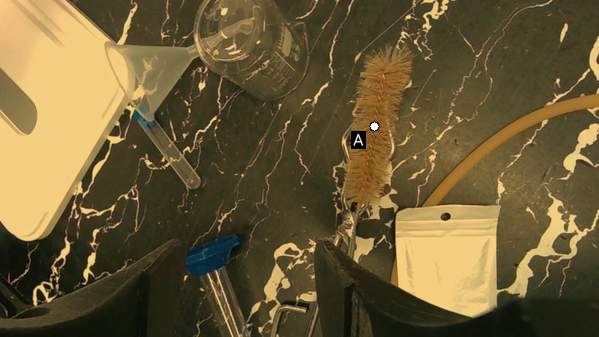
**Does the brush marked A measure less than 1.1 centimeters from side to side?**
No

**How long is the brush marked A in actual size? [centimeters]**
Around 11 centimeters

